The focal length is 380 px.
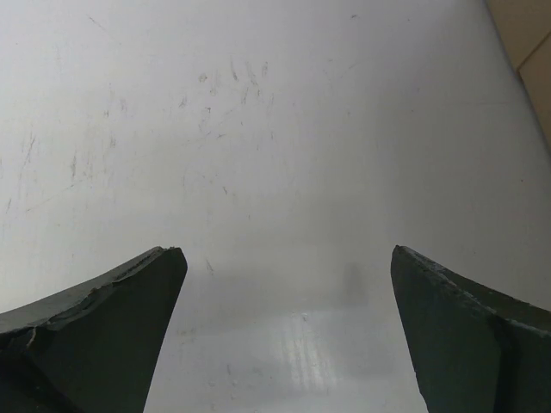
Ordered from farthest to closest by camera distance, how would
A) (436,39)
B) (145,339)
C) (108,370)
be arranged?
(436,39) > (145,339) > (108,370)

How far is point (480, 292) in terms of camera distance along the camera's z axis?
0.092 metres

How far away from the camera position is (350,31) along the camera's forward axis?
0.777 ft

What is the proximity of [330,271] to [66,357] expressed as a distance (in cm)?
12.8

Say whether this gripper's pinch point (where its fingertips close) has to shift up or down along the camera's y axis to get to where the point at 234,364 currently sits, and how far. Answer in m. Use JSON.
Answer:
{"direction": "down", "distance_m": 0.052}

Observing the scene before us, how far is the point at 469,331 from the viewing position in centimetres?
8.4

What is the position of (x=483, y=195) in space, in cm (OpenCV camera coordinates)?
(11.4, -0.6, 20.0)

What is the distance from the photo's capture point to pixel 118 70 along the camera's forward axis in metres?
0.221

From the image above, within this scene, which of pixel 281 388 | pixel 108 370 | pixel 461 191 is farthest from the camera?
pixel 461 191

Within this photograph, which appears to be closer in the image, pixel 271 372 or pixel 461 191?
pixel 271 372

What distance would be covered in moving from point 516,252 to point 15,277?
25.0cm

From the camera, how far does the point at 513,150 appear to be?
0.211 meters

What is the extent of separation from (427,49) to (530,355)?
0.716 feet

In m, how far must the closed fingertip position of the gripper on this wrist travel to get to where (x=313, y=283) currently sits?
0.041

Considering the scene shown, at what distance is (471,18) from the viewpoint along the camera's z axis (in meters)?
0.244

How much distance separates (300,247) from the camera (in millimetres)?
188

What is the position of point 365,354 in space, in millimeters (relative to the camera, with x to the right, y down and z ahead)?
(42, 69, 172)

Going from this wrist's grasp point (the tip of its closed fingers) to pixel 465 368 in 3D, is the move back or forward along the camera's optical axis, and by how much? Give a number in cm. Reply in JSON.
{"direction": "back", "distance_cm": 6.3}

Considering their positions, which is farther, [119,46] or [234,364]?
[119,46]

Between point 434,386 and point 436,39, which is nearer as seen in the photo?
point 434,386

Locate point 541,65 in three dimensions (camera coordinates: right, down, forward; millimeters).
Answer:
(149, -79, 203)

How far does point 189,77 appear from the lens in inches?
8.70

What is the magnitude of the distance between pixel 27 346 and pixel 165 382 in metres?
0.113

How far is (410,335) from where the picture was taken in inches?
4.95

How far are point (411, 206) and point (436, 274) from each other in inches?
3.74

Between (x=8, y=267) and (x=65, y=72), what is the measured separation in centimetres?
11.4

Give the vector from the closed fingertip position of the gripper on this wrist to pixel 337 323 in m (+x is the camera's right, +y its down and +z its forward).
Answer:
(0.026, 0.036, 0.027)
